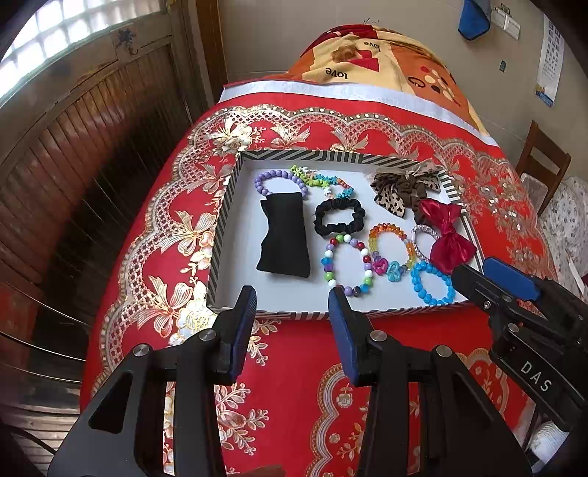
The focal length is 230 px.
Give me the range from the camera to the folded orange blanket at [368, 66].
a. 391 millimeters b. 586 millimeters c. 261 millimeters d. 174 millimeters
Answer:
a
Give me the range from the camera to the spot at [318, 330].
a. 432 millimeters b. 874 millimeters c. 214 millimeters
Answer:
c
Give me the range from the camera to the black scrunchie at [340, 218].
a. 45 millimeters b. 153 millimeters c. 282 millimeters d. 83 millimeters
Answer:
c
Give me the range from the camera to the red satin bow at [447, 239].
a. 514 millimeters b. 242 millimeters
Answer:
b
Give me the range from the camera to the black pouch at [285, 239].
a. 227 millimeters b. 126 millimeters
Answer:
a
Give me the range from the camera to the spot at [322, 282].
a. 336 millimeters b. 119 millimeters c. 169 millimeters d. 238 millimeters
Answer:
d
